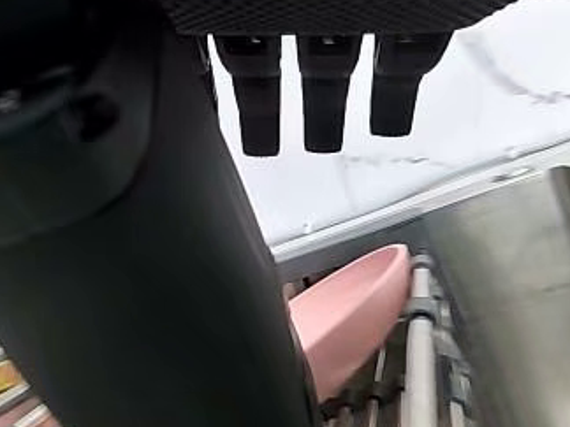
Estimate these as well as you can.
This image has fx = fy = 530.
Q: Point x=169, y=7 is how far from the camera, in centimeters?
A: 6.2 centimeters
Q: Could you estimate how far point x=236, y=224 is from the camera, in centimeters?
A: 6.8 centimeters
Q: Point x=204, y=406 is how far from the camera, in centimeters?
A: 7.0 centimeters
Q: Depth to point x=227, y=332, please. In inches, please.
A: 2.7 inches
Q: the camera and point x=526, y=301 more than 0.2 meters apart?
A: yes
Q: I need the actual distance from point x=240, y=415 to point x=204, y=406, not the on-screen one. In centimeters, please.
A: 0.6 centimeters
